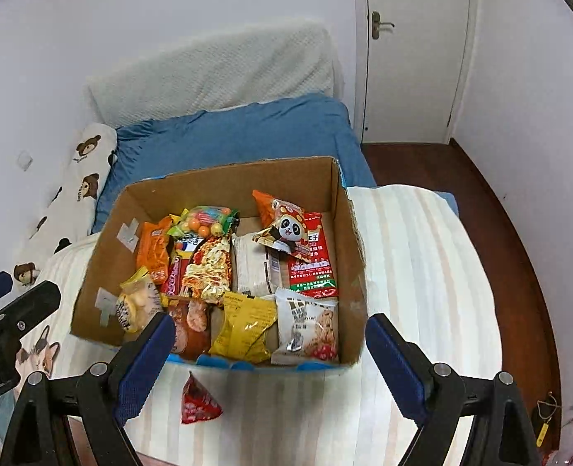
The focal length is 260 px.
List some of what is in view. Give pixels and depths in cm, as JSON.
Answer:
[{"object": "striped blanket", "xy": [417, 274], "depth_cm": 31.8}, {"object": "small red triangular pack", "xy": [197, 405], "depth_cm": 24.5}, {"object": "open cardboard box", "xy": [348, 253], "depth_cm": 28.5}, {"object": "yellow pack", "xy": [245, 328], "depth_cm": 27.7}, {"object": "panda pack", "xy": [284, 222], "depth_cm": 31.4}]

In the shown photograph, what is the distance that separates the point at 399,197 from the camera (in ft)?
1.318

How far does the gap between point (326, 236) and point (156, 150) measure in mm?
1232

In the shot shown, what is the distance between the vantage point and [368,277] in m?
0.329

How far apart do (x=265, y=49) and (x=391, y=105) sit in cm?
97.9

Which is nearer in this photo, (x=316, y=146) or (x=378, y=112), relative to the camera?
(x=316, y=146)

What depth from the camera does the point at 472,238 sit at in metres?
1.287

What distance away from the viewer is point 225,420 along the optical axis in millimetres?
247

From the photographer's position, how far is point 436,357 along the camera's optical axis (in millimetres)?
252

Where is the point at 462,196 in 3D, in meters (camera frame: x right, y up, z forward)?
(1.263, 0.276, 1.493)

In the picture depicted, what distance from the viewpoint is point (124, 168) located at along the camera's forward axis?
116.9 cm

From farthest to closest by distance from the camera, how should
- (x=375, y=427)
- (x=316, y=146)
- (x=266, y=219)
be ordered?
(x=316, y=146), (x=266, y=219), (x=375, y=427)

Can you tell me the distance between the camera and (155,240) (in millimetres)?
361

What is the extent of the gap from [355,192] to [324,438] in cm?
37.0

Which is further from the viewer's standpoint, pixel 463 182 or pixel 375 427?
pixel 463 182

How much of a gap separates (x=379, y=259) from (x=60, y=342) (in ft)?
1.855

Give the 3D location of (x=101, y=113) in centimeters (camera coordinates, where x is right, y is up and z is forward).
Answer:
(-126.2, 86.1, 129.1)

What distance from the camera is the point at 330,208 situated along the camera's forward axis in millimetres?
396
